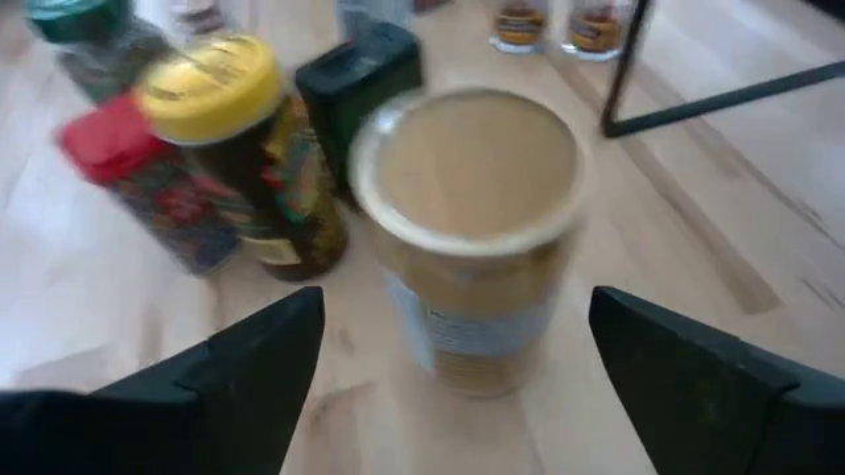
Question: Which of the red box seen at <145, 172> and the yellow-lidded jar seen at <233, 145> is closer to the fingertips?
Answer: the yellow-lidded jar

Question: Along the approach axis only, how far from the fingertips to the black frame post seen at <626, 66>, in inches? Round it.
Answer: 6 in

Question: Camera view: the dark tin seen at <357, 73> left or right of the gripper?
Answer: left

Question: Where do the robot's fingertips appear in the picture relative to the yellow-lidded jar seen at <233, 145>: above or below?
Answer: below

